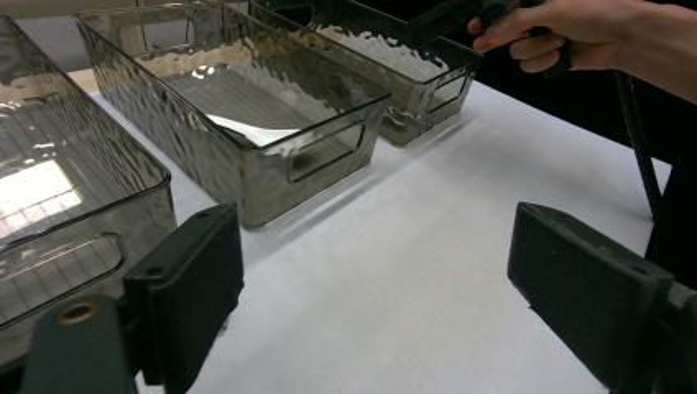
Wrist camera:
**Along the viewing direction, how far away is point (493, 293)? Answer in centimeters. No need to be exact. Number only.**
27

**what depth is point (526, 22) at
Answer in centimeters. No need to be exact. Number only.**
30

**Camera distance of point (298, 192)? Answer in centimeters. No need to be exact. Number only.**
28

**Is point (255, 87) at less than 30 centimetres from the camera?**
no

